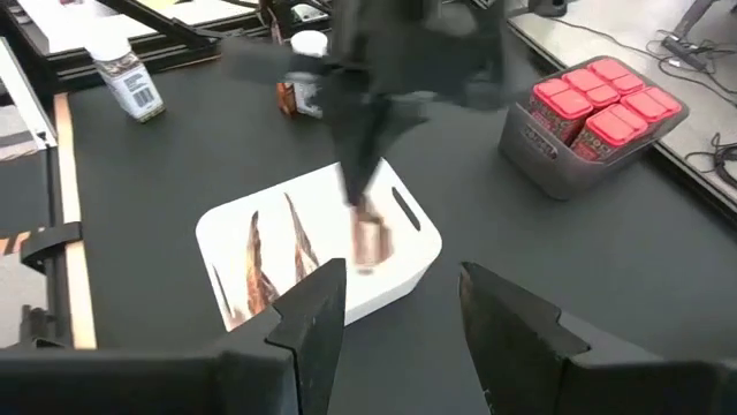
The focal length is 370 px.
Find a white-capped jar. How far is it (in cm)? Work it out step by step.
Location: (119, 65)
Endpoints: (107, 84), (141, 62)
Apparent span = sqrt((141 - 107)^2 + (84 - 62)^2) = 40 px
True span ≈ 5.0 cm
Depth = focal length * true span / apparent span = 370 * 5.0 / 40 = 46.2 cm
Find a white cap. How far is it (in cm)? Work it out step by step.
Location: (106, 44)
Endpoints: (83, 34), (123, 55)
Apparent span = sqrt((123 - 83)^2 + (55 - 34)^2) = 45 px
True span ≈ 5.1 cm
Depth = focal length * true span / apparent span = 370 * 5.1 / 45 = 41.9 cm
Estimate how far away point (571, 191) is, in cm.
45.3
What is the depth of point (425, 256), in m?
0.336
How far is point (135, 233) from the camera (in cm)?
41.8
